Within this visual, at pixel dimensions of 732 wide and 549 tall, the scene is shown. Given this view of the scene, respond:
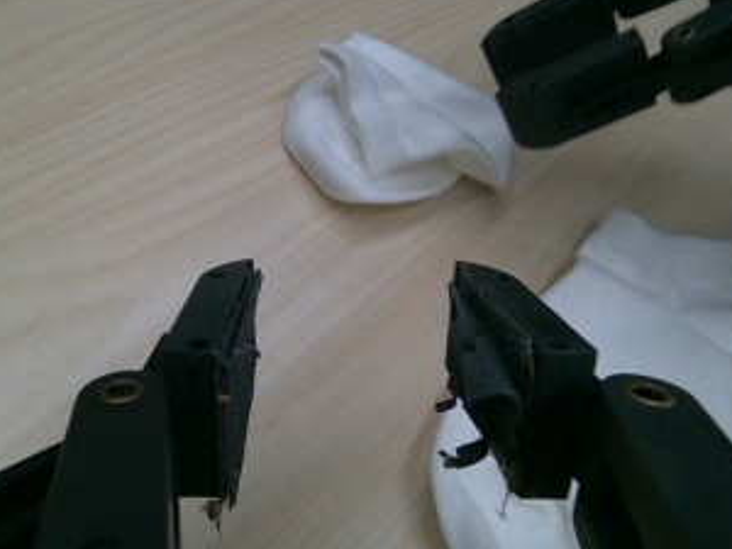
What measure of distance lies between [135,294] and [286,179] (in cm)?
7.5

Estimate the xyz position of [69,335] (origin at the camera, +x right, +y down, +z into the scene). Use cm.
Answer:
(-8.8, 1.8, 14.8)

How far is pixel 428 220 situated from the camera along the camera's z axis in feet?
0.699

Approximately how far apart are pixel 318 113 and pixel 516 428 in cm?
17.1

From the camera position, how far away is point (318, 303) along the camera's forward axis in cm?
17.7

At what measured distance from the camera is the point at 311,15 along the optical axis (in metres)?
0.282

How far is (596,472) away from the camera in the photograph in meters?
0.072

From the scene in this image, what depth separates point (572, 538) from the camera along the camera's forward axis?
0.493 feet

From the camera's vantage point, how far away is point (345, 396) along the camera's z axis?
0.528ft

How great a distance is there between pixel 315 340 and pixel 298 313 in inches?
0.43

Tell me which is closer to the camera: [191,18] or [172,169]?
[172,169]

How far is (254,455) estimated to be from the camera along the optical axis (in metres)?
0.144

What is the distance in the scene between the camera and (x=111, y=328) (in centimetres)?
15.3

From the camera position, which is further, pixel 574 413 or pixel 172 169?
pixel 172 169

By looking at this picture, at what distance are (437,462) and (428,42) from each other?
22.9 centimetres

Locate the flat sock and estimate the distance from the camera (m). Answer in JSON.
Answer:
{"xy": [672, 340], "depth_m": 0.202}

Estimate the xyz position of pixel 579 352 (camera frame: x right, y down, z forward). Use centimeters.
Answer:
(2.8, 1.0, 7.3)

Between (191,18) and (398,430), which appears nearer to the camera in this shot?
(398,430)
